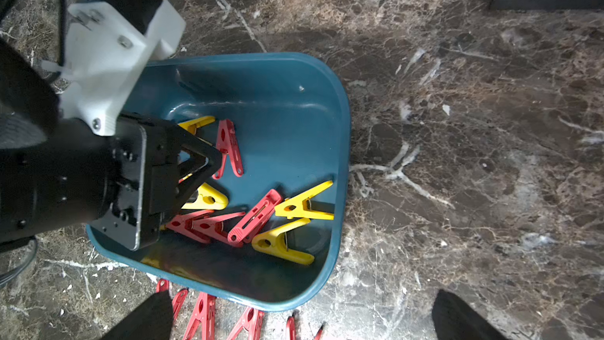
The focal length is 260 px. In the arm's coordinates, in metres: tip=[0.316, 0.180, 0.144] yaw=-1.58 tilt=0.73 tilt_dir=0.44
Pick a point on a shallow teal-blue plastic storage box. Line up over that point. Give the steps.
Shallow teal-blue plastic storage box: pixel (279, 95)
Going straight down, the gripper lands at: (359, 248)
Offset right in the image ≈ -0.068 m
Offset up in the image ≈ 0.128 m
Image right, in the arm's axes = (cos(yaw), sin(yaw)) = (cos(-1.58), sin(-1.58)) = (-0.009, -1.000)
Image up, in the arm's axes = (-sin(yaw), cos(yaw)) = (1.000, -0.009)
Move = offset right · image right + offset up · image up = -0.068 · (-0.009, -1.000) + 0.128 · (1.000, -0.009) = (0.129, 0.067) m
Target = tip + move = (0.316, 0.180) + (0.129, 0.067) = (0.445, 0.247) m
Distance to move = √(0.129² + 0.067²) = 0.145 m
Lined up to begin with (within 0.02 m)? 0.145 ≥ 0.02, so no
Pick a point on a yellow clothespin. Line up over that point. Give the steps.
Yellow clothespin: pixel (269, 243)
Going straight down, the gripper lands at: (359, 248)
Offset right in the image ≈ -0.080 m
Offset up in the image ≈ 0.001 m
Image right, in the arm's axes = (cos(yaw), sin(yaw)) = (cos(-1.58), sin(-1.58)) = (-0.009, -1.000)
Image up, in the arm's axes = (-sin(yaw), cos(yaw)) = (1.000, -0.009)
Move = offset right · image right + offset up · image up = -0.080 · (-0.009, -1.000) + 0.001 · (1.000, -0.009) = (0.002, 0.080) m
Target = tip + move = (0.316, 0.180) + (0.002, 0.080) = (0.318, 0.260) m
Distance to move = √(0.002² + 0.080²) = 0.080 m
Lined up to begin with (within 0.02 m)? 0.080 ≥ 0.02, so no
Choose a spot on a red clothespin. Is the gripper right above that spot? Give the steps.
Red clothespin: pixel (251, 321)
Going straight down, the gripper lands at: (359, 248)
Offset right in the image ≈ -0.094 m
Offset up in the image ≈ -0.061 m
Image right, in the arm's axes = (cos(yaw), sin(yaw)) = (cos(-1.58), sin(-1.58)) = (-0.009, -1.000)
Image up, in the arm's axes = (-sin(yaw), cos(yaw)) = (1.000, -0.009)
Move = offset right · image right + offset up · image up = -0.094 · (-0.009, -1.000) + (-0.061) · (1.000, -0.009) = (-0.060, 0.095) m
Target = tip + move = (0.316, 0.180) + (-0.060, 0.095) = (0.256, 0.275) m
Distance to move = √((-0.060)² + 0.095²) = 0.112 m
Lined up (within 0.02 m)? 0.112 ≥ 0.02, so no
